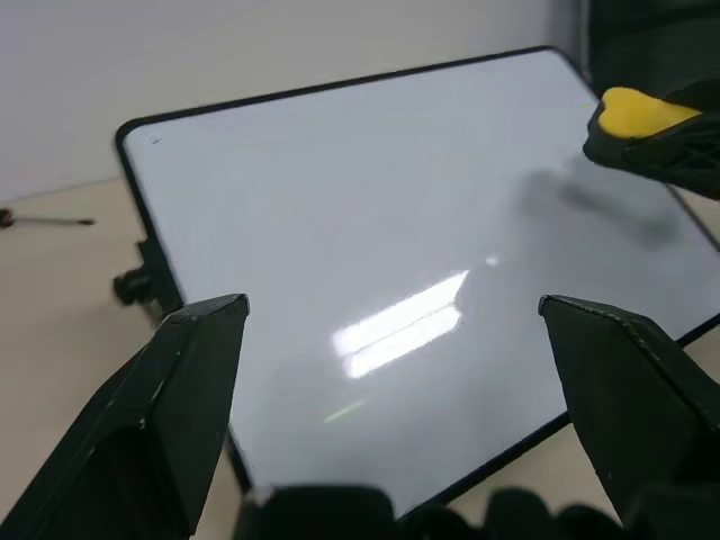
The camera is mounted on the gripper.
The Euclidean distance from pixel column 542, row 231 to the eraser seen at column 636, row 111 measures 72 millimetres.
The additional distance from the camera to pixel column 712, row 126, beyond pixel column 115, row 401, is 113 millimetres.
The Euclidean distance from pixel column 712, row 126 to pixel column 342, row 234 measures 159 millimetres.
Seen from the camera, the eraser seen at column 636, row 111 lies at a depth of 199 millimetres.
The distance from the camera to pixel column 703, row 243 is 279 millimetres.
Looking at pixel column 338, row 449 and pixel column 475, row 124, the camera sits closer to pixel column 338, row 449.
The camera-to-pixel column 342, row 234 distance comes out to 205 millimetres.
